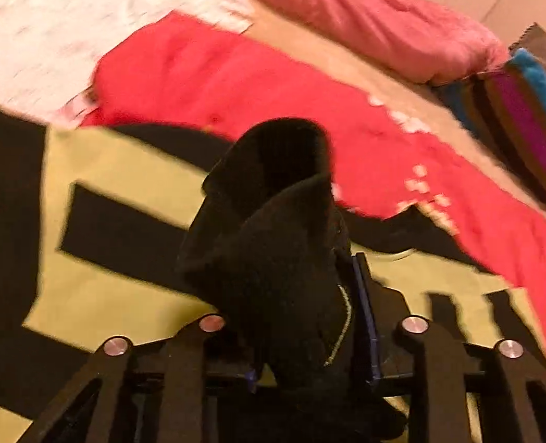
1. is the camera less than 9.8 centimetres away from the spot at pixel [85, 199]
no
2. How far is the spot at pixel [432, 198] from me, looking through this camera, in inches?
13
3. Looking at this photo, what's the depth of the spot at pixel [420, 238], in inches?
10
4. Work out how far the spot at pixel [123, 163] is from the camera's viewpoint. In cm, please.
17
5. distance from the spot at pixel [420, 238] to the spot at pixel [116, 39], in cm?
36
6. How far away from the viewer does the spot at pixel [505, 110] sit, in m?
0.56
